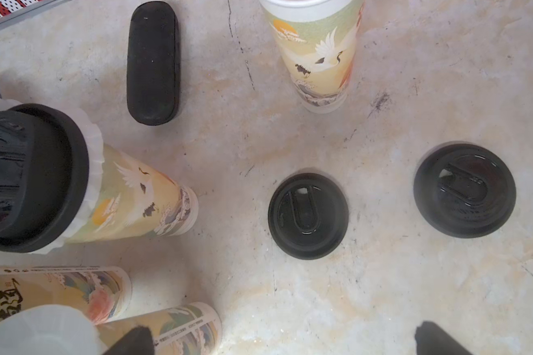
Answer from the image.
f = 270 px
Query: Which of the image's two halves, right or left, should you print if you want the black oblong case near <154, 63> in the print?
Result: Left.
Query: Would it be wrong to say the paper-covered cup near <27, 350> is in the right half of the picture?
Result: Yes.
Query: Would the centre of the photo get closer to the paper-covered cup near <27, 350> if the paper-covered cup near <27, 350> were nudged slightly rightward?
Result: Yes.
